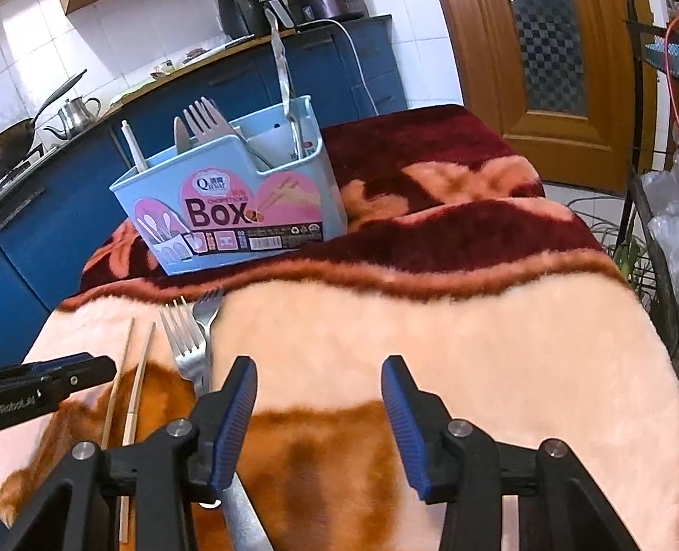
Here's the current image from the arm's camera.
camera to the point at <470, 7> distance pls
35.2 inches
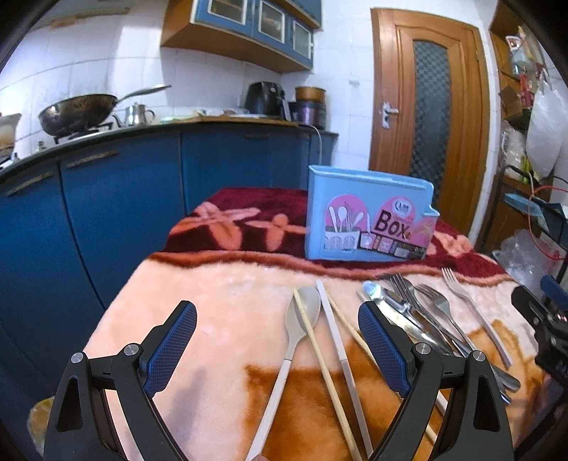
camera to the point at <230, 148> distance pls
29.5 inches
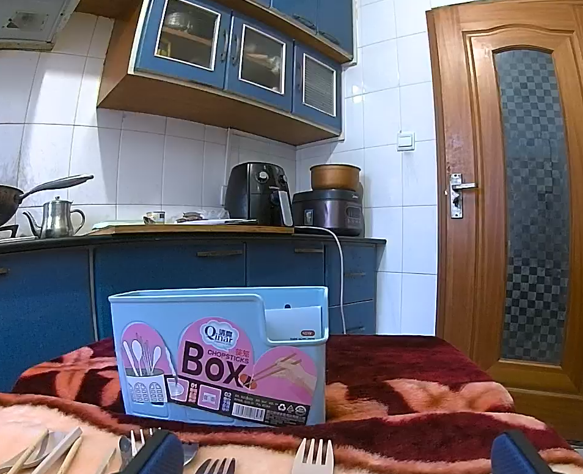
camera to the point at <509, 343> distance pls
48.1 inches
